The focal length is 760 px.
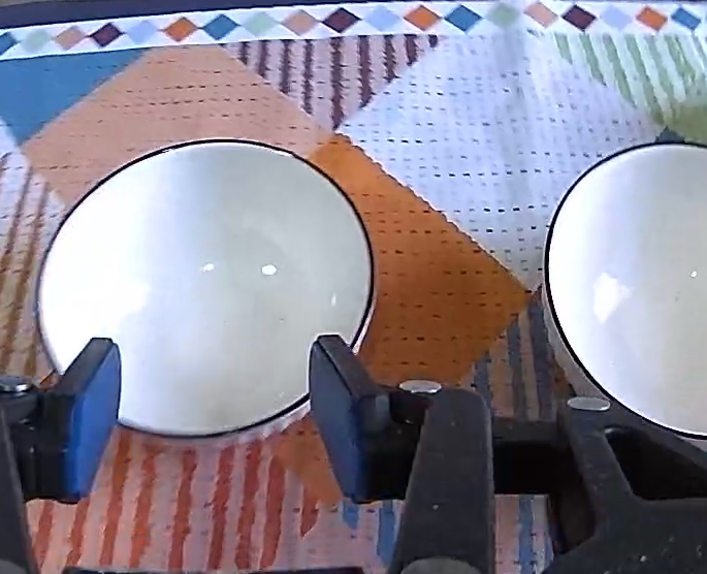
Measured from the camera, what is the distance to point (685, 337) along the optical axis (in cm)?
28.1

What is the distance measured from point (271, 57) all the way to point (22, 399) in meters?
0.33

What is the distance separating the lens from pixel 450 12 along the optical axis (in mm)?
406

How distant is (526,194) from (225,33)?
0.619 feet

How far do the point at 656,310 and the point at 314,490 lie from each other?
147 mm

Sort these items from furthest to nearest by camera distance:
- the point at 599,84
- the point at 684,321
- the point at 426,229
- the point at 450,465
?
the point at 599,84 > the point at 426,229 > the point at 684,321 > the point at 450,465

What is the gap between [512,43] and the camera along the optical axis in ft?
1.28

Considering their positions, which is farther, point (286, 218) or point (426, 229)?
point (426, 229)

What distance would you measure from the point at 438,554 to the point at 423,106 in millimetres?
325

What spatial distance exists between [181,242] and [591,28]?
0.26 meters

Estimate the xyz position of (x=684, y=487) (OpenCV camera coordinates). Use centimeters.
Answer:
(3.9, 2.4, 8.2)

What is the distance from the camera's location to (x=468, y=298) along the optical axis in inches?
12.64

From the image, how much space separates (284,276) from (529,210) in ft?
0.40

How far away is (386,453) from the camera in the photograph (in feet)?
0.34

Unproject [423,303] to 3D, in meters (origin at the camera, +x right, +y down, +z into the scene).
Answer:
(0.029, 0.007, 0.321)

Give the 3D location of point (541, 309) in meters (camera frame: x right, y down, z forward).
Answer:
(0.078, 0.010, 0.316)

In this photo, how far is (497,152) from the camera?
0.36 m

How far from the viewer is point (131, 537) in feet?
0.90

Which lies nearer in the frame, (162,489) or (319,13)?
(162,489)

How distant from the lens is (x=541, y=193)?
344 millimetres

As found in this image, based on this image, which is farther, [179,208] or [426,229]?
[426,229]

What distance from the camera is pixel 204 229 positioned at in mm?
298

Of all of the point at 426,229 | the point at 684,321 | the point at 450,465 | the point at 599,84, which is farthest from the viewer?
the point at 599,84
